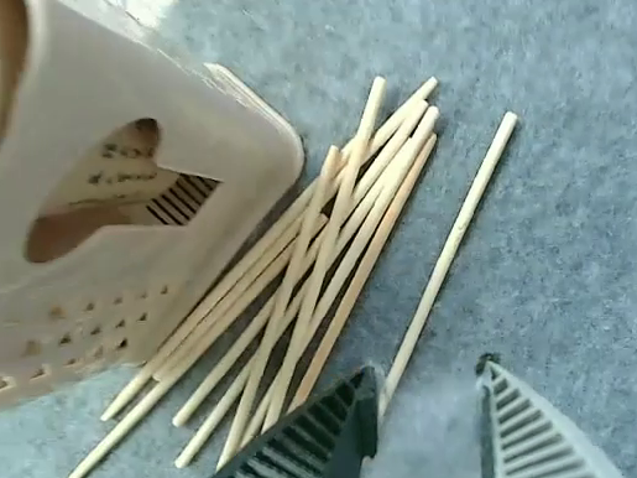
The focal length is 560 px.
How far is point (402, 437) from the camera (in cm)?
25.8
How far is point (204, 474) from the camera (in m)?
0.28
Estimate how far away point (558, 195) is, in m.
0.24
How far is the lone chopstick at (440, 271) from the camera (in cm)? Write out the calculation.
Actual size ~ 13.4 cm
Endpoints: (386, 392), (512, 112)
Size in pixels = sqrt((512 - 386)**2 + (392 - 112)**2) = 307 px
Depth = focal length * actual size / size in pixels = 560 * 13.4 / 307 = 24.4 cm
